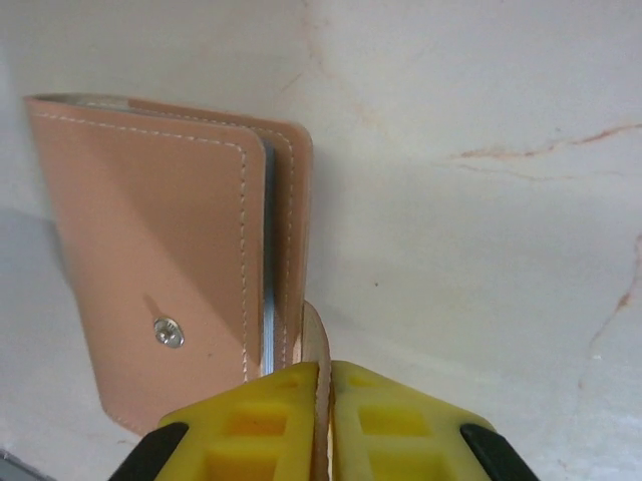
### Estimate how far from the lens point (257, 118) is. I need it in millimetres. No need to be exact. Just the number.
92

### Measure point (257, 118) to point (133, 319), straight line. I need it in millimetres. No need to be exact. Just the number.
71

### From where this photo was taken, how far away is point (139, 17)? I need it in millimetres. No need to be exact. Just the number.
96

